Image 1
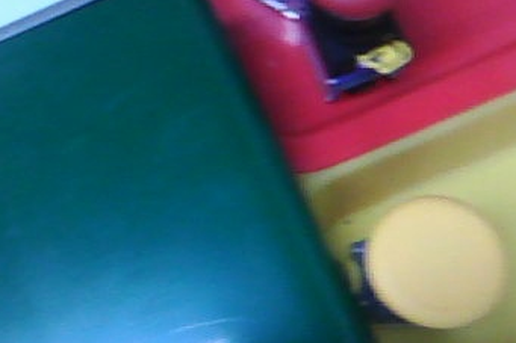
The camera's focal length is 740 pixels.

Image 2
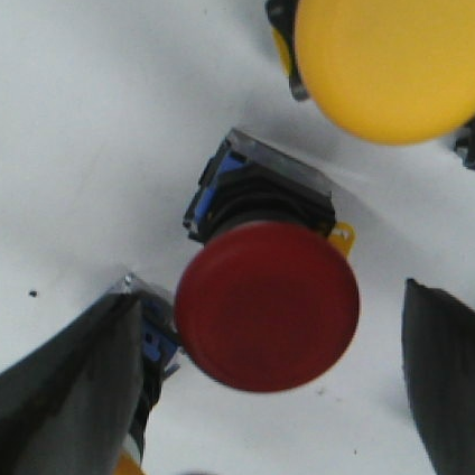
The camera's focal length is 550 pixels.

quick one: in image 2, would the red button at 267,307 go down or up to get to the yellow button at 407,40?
Up.
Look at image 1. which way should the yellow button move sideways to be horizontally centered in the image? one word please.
Left.
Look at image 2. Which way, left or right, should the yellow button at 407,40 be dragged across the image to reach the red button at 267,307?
Left.
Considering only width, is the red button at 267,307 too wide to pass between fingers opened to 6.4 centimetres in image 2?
No.
